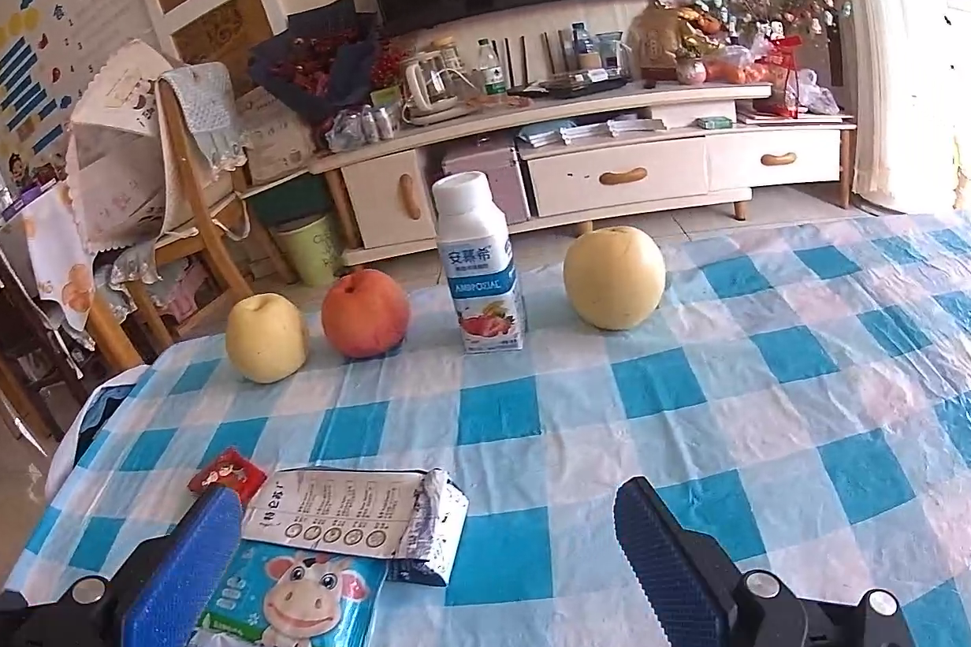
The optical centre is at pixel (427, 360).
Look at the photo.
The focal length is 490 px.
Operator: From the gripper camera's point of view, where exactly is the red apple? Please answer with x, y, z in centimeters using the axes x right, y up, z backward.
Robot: (-5.5, 3.3, -39.8)
